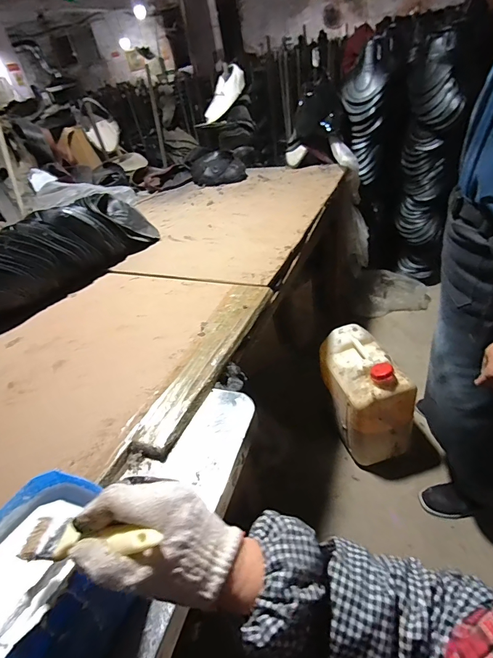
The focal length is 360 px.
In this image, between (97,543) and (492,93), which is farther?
(492,93)

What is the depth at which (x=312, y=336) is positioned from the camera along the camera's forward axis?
178.9 cm

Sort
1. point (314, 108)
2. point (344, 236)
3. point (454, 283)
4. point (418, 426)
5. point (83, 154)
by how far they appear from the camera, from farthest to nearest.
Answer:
point (83, 154)
point (344, 236)
point (314, 108)
point (418, 426)
point (454, 283)

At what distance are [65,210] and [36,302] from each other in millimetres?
284

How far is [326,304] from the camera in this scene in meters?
1.786

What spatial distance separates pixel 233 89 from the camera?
1603 millimetres

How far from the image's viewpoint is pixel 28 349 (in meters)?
0.842

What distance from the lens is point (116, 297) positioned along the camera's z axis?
3.156 ft

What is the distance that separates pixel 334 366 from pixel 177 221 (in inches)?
31.13

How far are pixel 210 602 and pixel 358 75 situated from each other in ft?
6.079

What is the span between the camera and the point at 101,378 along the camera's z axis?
28.14 inches

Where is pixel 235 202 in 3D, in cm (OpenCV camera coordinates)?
(-4.6, -51.0, 143.2)

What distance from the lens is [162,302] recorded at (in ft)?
2.948

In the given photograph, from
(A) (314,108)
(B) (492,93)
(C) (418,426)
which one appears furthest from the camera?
(A) (314,108)

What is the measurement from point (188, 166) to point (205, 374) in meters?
1.421

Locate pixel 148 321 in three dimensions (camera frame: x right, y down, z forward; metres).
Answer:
(-0.231, -0.017, 0.840)

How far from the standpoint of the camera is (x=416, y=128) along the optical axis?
5.223ft

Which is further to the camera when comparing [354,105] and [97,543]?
[354,105]

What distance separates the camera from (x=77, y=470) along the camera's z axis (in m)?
0.557

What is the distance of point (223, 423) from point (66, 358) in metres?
0.422

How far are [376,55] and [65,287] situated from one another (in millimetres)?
1508

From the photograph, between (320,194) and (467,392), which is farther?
(320,194)

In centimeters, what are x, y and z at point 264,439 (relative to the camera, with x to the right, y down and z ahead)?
(7.7, 46.4, 150.1)
